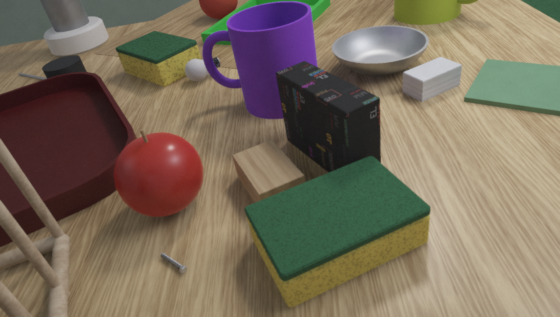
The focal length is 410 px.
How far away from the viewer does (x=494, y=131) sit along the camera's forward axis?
1.118 feet

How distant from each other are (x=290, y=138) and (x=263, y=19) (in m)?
0.142

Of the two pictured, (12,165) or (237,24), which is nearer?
(12,165)

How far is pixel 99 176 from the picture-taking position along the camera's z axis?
34.0 cm

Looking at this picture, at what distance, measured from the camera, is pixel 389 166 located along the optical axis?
325mm

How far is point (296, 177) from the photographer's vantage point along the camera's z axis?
0.972 feet

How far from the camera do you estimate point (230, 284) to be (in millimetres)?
259

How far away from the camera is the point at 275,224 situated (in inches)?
9.88

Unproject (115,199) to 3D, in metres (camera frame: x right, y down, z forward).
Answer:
(-0.139, 0.034, 0.347)

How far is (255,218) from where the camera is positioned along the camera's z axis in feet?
0.844

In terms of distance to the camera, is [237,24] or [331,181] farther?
[237,24]

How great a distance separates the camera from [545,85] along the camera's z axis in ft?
1.228

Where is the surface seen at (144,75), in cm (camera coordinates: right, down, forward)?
(-17.4, -10.7, 53.1)

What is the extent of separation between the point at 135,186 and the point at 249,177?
80mm

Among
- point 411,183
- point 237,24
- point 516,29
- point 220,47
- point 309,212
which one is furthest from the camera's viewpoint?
point 220,47

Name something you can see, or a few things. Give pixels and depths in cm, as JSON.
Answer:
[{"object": "box", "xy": [329, 116], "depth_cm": 29.0}, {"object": "block", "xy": [266, 170], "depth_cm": 30.8}, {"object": "mug", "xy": [264, 51], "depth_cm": 36.9}, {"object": "sponge", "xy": [336, 228], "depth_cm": 24.1}]

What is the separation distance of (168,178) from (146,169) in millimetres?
15

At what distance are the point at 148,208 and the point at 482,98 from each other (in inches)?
11.88
